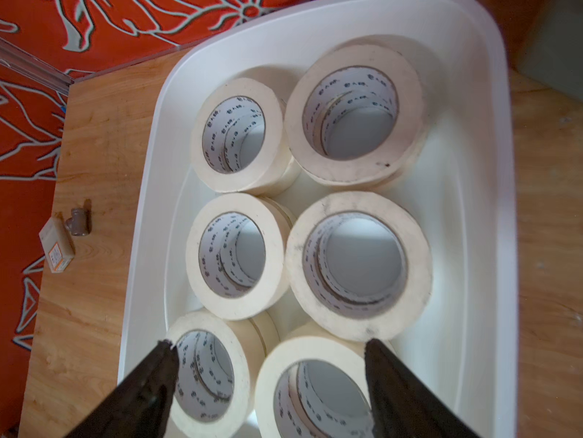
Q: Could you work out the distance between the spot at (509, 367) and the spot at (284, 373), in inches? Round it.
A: approximately 6 in
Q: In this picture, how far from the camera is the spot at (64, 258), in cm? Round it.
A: approximately 44 cm
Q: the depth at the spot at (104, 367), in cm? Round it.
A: approximately 39 cm
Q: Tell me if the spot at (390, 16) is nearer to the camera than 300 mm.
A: yes
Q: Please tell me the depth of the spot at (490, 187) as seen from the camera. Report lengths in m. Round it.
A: approximately 0.17 m
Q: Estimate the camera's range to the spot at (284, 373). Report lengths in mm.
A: approximately 220 mm
